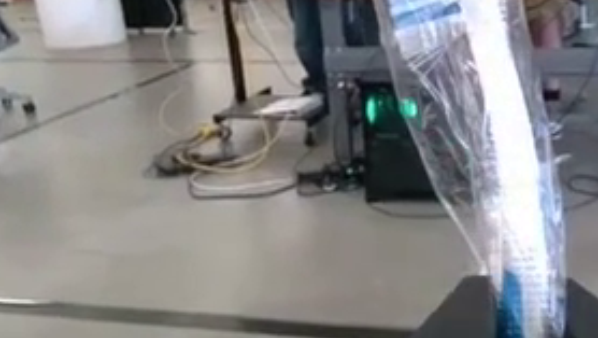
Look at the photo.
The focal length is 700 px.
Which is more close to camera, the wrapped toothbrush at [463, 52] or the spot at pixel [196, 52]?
It's the wrapped toothbrush at [463, 52].

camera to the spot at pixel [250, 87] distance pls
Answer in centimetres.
It's about 428.3 cm away.

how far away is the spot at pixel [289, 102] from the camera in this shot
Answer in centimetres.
Somewhere near 375.5 cm.

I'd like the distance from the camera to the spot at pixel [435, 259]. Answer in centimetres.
About 232.9 cm from the camera.

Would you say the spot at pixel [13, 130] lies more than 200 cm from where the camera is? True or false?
True

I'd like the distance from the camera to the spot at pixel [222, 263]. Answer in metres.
Its depth is about 2.500 m.

